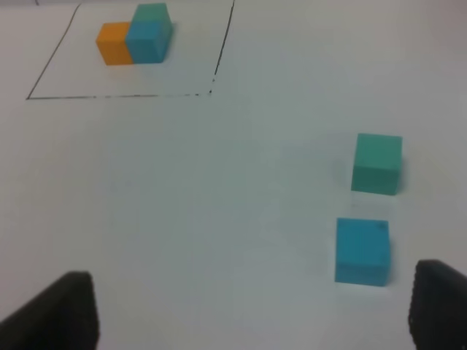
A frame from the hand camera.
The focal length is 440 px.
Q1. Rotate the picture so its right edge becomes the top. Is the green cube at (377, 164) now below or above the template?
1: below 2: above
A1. 2

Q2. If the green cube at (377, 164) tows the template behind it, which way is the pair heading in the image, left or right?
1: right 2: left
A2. 1

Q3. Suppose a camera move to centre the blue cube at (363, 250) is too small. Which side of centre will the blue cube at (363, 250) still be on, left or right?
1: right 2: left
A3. 1

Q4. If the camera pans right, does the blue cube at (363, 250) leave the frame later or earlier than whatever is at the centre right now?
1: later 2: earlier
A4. 1

